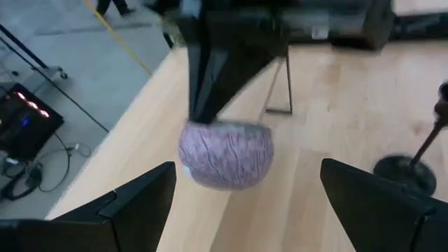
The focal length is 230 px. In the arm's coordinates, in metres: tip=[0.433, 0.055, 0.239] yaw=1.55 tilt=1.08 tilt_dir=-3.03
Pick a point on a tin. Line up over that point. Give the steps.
Tin: pixel (225, 152)
Going straight down, the gripper lands at: (251, 183)
Gap right in the picture ~ -0.011 m
Gap up in the picture ~ 0.011 m
Picture right, in the arm's axes = (cos(yaw), sin(yaw)) = (cos(1.55), sin(1.55)) = (0.021, 1.000)
Picture up, in the arm's axes = (-sin(yaw), cos(yaw)) = (-1.000, 0.021)
Move = gap right * picture right + gap up * picture up = -0.011 * (0.021, 1.000) + 0.011 * (-1.000, 0.021) = (-0.011, -0.011) m
Goal = tip + move = (0.433, 0.055) + (-0.011, -0.011) = (0.422, 0.044) m
Length of the move = sqrt((-0.011)**2 + (-0.011)**2) = 0.016 m
Lined up before moving (within 0.02 m)? 0.016 < 0.02, so yes
